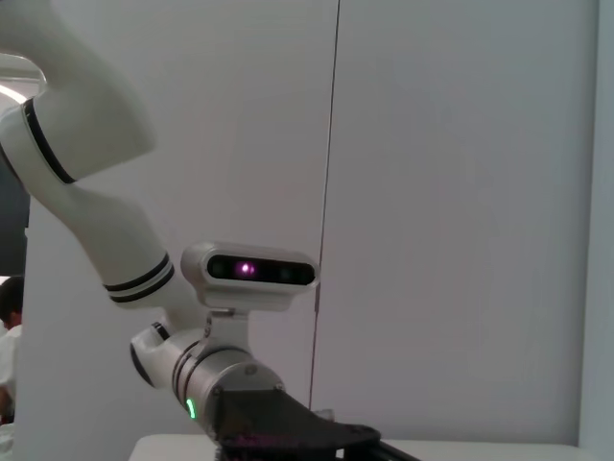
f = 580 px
Question: the depth at the point at (297, 206), in inches? Answer in JSON.
Answer: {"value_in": 29.2}

Question: Say whether the point at (574, 254) is located less than 67 in from the camera that shot this. Answer in JSON.
Answer: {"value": true}

Question: what depth is the point at (552, 347) at
Measure in inches. Answer in JSON.
Answer: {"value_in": 30.6}

